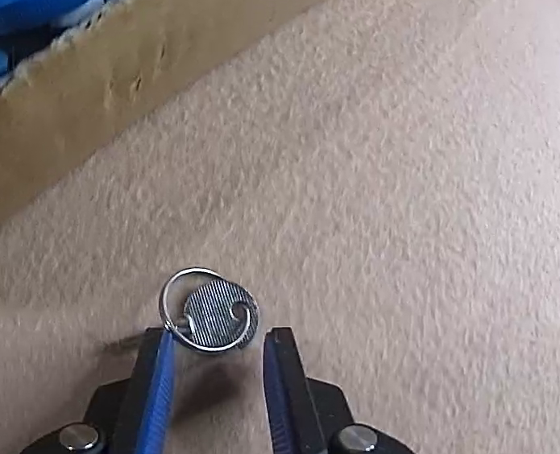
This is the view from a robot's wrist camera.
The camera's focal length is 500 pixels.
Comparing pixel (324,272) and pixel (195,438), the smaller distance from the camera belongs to pixel (195,438).
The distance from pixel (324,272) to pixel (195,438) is 60 millimeters.
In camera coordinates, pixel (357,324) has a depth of 143 millimeters.
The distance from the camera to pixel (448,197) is 161 millimeters.
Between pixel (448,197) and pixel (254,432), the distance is 97 millimeters.
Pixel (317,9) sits 176 millimeters from the camera.
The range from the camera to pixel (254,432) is 129 millimeters.
